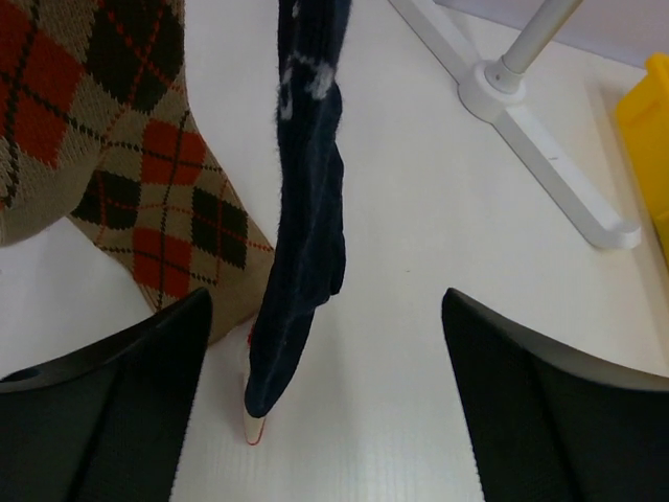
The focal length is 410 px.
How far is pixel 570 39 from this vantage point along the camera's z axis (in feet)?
1.775

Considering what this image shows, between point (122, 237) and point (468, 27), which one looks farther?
point (468, 27)

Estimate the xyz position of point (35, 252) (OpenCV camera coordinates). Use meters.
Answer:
(-0.160, 0.000, 0.217)

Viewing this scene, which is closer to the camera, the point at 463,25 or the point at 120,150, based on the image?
the point at 120,150

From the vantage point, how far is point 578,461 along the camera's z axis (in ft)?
0.231

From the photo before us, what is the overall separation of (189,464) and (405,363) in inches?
5.13

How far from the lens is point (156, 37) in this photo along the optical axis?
116mm

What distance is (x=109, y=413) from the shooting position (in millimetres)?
82

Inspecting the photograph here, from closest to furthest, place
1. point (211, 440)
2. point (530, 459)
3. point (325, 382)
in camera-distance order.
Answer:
point (530, 459) → point (211, 440) → point (325, 382)

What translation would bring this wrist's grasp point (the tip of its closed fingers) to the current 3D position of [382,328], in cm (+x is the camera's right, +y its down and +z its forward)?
(3.3, 2.9, 10.8)

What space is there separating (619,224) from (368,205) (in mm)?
222

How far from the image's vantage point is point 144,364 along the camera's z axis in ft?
0.318

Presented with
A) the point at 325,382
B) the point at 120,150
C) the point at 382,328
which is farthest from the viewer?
the point at 382,328

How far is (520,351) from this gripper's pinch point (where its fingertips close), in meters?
0.073

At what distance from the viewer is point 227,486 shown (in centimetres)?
19.4

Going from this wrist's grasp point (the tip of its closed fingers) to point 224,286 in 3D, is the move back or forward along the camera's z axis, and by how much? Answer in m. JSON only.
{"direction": "forward", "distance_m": 0.083}

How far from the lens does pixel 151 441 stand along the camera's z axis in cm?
10.1

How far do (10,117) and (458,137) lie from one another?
1.094ft

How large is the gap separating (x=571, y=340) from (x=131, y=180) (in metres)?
0.304

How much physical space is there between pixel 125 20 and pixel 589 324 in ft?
1.124

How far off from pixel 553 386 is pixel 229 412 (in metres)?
0.172

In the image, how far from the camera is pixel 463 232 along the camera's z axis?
316mm

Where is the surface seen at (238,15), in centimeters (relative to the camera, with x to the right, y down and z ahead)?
(-8.5, -20.8, 35.6)

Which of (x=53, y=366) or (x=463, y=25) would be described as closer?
(x=53, y=366)

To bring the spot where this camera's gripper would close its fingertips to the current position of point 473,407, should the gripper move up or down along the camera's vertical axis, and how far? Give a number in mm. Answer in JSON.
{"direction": "down", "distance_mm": 28}

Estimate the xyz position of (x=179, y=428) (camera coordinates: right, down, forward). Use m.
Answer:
(-0.045, 0.051, 0.118)

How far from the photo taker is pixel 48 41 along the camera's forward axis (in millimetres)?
99
